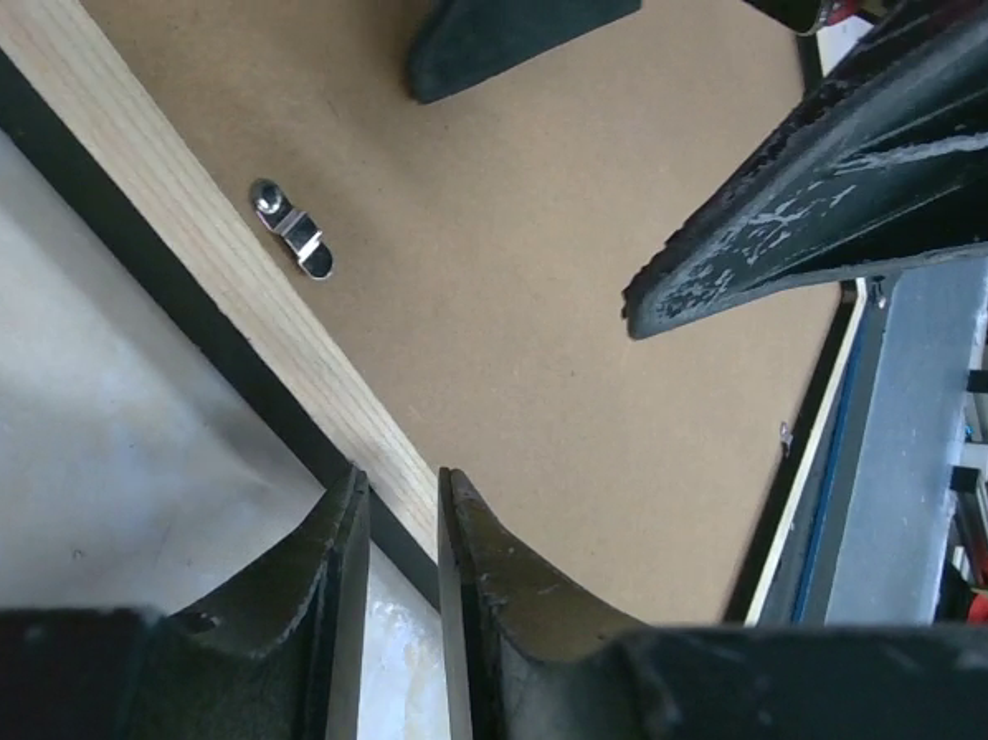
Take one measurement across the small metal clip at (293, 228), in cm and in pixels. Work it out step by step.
True size ≈ 2.4 cm
Edges: (253, 183), (331, 271)
Size in pixels = √((331 - 253)² + (271 - 183)²) = 118 px
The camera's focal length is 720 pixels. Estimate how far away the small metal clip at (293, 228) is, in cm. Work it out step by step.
Distance from the camera = focal length × true size / size in pixels = 720 × 2.4 / 118 = 14.6 cm
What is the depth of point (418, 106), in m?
0.17
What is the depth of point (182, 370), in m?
0.14
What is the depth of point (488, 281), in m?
0.19
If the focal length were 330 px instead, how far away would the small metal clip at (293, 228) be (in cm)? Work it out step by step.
Distance from the camera = focal length × true size / size in pixels = 330 × 2.4 / 118 = 6.7 cm
